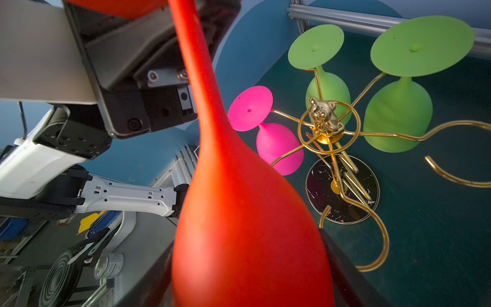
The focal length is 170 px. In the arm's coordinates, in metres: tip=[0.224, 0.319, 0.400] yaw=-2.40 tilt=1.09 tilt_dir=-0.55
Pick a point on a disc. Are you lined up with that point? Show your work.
Disc: pixel (425, 44)
Going straight down, the gripper lands at: (245, 239)
Offset right in the picture ≈ 0.166 m
Offset up in the picture ≈ 0.159 m
Picture right, in the arm's axes = (cos(yaw), sin(yaw)) = (cos(-2.40), sin(-2.40)) = (-0.737, -0.675)
Picture up, in the arm's axes = (-sin(yaw), cos(yaw)) = (0.675, -0.737)
Move = offset right · picture right + offset up · picture up = 0.166 · (-0.737, -0.675) + 0.159 · (0.675, -0.737) = (-0.015, -0.229) m
Target = tip + move = (0.224, 0.319) + (-0.015, -0.229) = (0.209, 0.090) m
Length of the move = √((-0.015)² + (-0.229)²) = 0.229 m
Lined up (within 0.02 m)? 0.229 ≥ 0.02, so no
